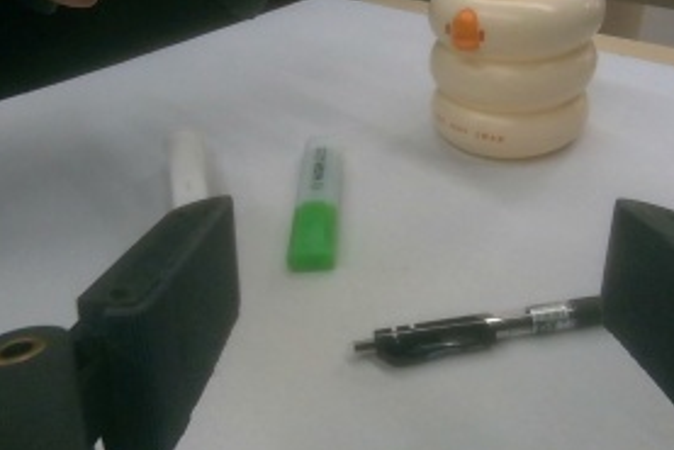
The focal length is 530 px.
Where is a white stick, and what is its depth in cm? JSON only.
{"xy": [188, 166], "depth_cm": 32.4}
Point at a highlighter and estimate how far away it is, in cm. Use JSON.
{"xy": [319, 203], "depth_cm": 29.3}
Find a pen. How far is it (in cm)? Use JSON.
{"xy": [478, 332], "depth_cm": 21.9}
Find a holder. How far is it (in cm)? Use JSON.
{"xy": [514, 57], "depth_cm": 29.3}
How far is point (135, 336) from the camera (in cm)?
6.5
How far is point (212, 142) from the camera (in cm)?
39.0
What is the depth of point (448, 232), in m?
0.285
